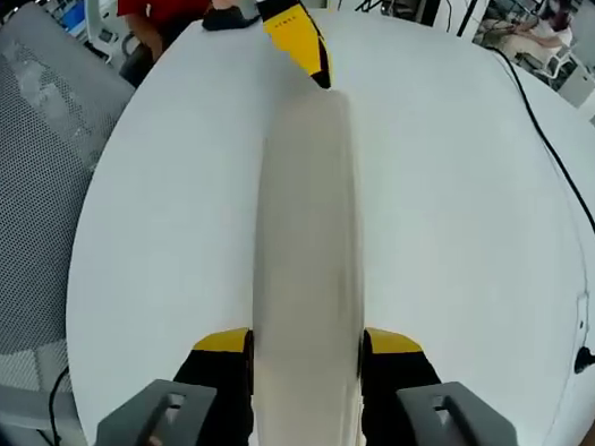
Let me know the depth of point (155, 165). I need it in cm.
18.6

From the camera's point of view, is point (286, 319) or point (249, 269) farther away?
point (249, 269)

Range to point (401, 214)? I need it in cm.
16.1

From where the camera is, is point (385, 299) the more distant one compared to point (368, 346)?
yep

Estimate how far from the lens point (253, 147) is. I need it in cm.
18.4

